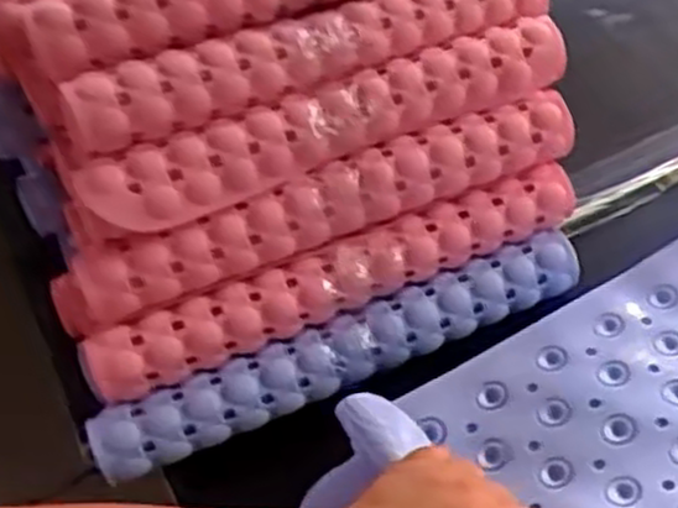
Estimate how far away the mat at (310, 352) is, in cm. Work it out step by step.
Edges: (93, 453), (577, 258)
Physical size ≈ 37.9 cm
Size in the image = sqrt((577 - 93)^2 + (453 - 258)^2) = 522 px
Focal length ≈ 960 px
Distance = focal length * physical size / size in the image = 960 * 37.9 / 522 = 69.7 cm
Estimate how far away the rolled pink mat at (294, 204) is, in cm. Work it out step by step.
Edges: (79, 297), (571, 115)
Physical size ≈ 38.0 cm
Size in the image = sqrt((571 - 79)^2 + (297 - 115)^2) = 525 px
Distance = focal length * physical size / size in the image = 960 * 38.0 / 525 = 69.5 cm
